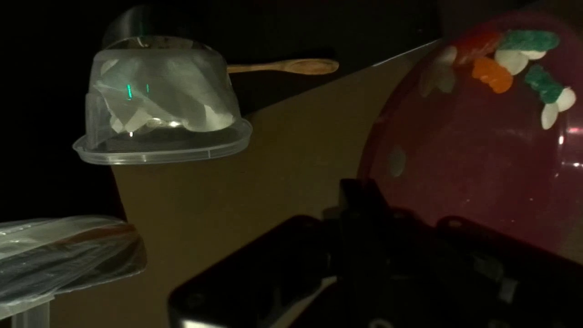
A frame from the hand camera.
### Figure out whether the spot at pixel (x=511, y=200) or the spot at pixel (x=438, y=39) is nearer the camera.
the spot at pixel (x=511, y=200)

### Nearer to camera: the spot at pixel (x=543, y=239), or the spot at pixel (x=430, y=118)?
the spot at pixel (x=430, y=118)

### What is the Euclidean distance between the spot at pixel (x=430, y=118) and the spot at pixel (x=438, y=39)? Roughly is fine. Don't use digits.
forty centimetres

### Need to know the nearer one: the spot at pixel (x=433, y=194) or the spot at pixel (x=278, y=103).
the spot at pixel (x=433, y=194)

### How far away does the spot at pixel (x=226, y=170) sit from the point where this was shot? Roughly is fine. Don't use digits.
seventy centimetres

